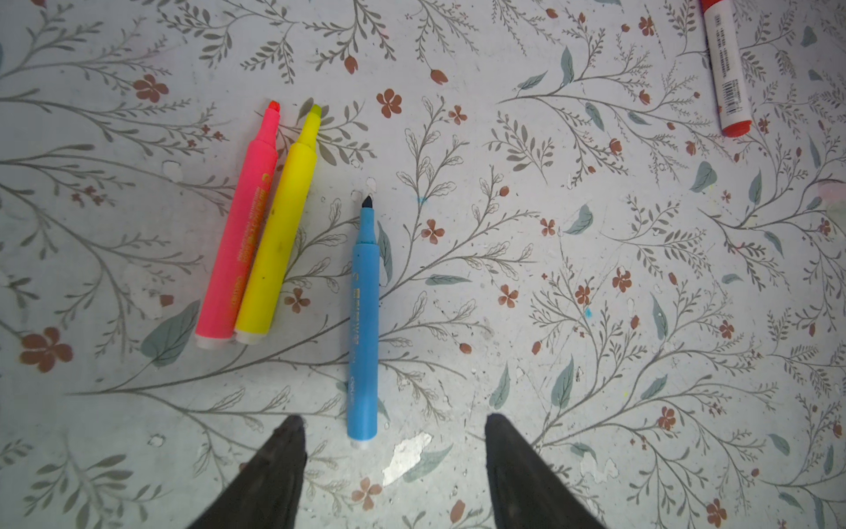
If the image is revealed gradually from the bottom up, which of the yellow pen @ (265, 281) or the blue pen @ (362, 388) appears first?
A) the blue pen B) the yellow pen
A
If the photo were mistakenly rotated 180 degrees and then flipped top-to-bottom, which side of centre would the yellow pen @ (265, 281) be on, right or left?
A) right B) left
A
Relative to the yellow pen @ (265, 281), is a leftward gripper move in the camera view a move toward or away from it?
A) away from B) toward
B
